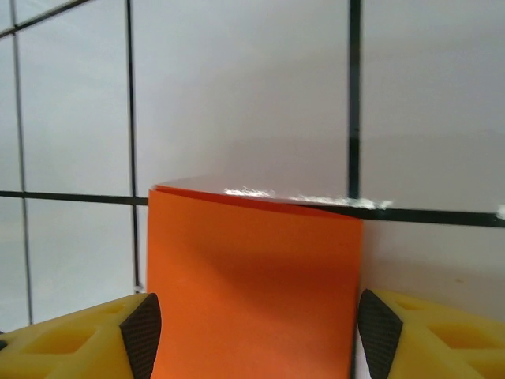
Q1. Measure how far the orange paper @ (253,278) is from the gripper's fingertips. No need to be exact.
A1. about 2 cm

